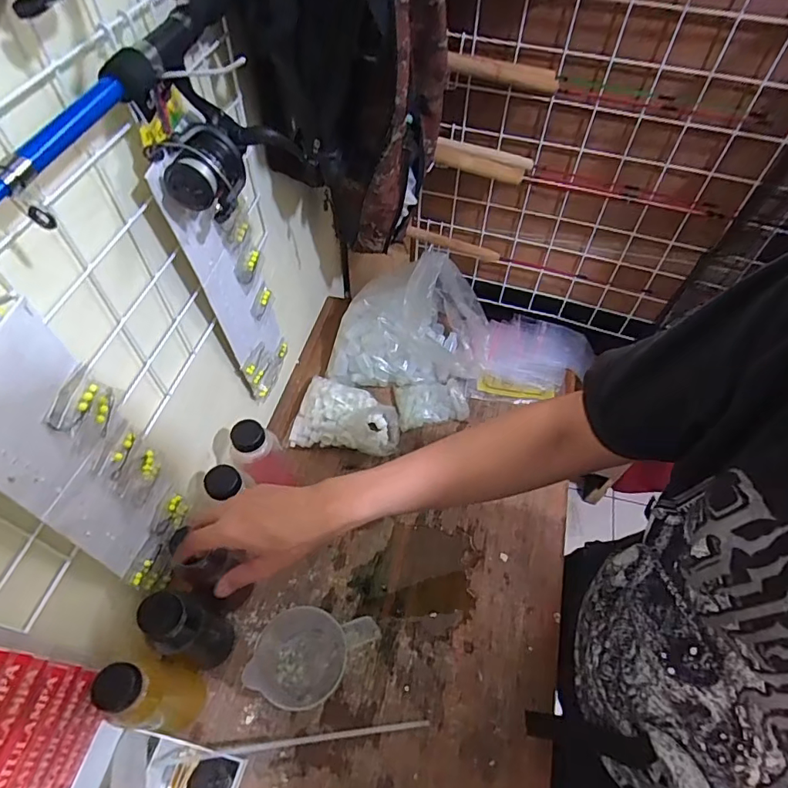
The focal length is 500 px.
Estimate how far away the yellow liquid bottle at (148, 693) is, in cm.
53.9
